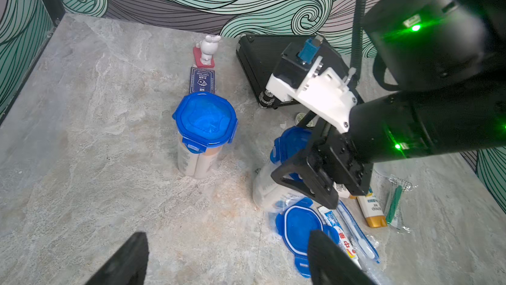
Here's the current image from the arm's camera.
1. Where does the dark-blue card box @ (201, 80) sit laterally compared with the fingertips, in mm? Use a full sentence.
The TCP must translate sideways to align with the dark-blue card box @ (201, 80), by 59 millimeters left.
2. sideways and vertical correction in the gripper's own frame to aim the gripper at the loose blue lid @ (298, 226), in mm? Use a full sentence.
The alignment correction needed for the loose blue lid @ (298, 226) in the gripper's own frame is 129 millimeters right and 232 millimeters down.
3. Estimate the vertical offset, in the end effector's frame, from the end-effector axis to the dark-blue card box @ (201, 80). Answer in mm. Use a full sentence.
The up/down offset of the dark-blue card box @ (201, 80) from the tool axis, in the end effector's frame, is 49 millimeters down.
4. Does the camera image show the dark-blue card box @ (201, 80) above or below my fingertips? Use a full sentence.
In the camera image, the dark-blue card box @ (201, 80) is above the fingertips.
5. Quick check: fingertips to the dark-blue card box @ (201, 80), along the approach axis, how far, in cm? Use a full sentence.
For the fingertips to be even with the dark-blue card box @ (201, 80), the arm must advance 41.0 centimeters.
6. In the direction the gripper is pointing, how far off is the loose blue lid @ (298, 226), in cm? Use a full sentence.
Only counting the approach direction, the loose blue lid @ (298, 226) is forward of the fingertip plane by 18.4 centimeters.
